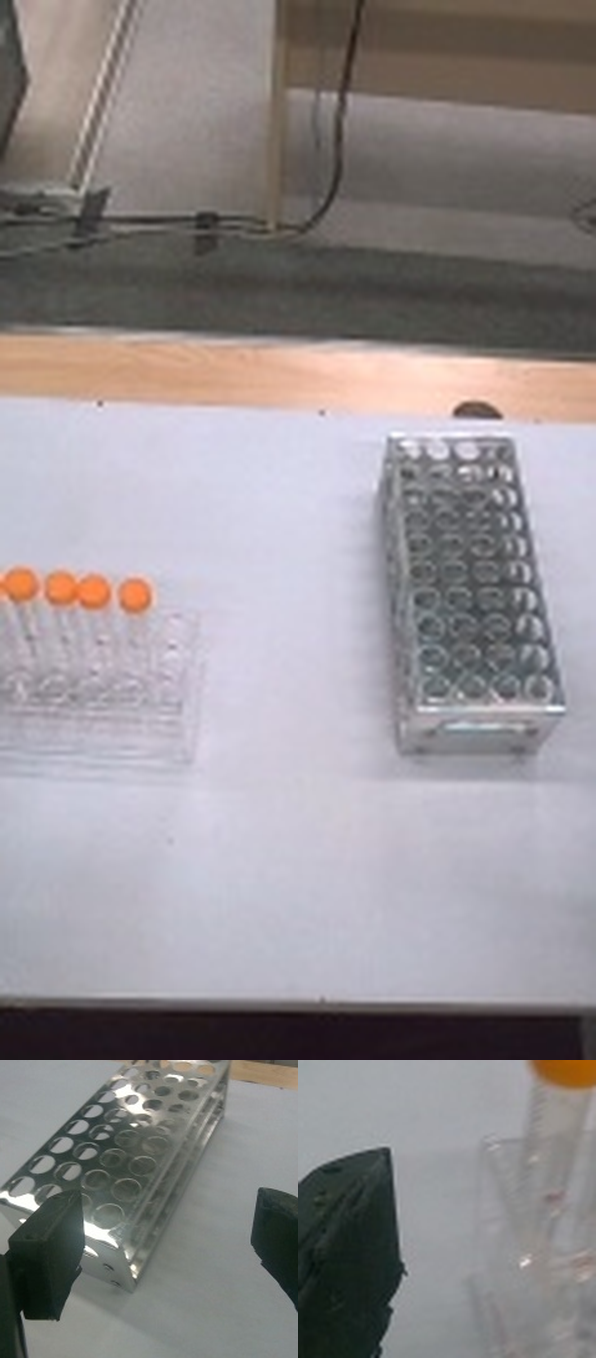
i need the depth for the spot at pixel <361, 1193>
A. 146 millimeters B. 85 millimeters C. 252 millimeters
B
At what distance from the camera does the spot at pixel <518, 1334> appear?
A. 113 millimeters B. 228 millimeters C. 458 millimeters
B
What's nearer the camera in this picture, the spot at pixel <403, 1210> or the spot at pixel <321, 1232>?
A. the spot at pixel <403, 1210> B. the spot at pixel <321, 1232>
B
